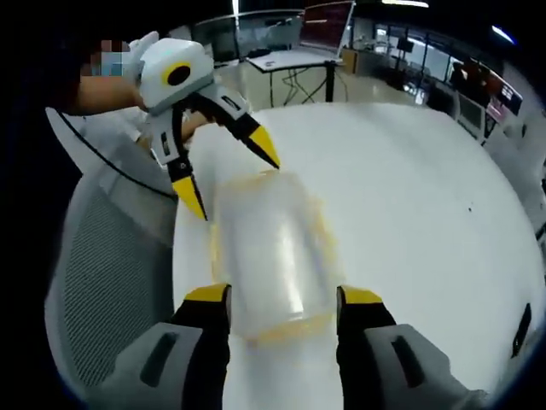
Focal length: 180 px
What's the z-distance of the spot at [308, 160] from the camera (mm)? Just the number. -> 333
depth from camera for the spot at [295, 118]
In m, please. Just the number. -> 0.443
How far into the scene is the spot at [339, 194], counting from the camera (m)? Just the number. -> 0.279
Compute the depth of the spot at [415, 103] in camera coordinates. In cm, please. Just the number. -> 232.1
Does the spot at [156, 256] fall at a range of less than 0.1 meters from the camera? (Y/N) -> N
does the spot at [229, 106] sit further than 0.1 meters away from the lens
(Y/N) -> Y
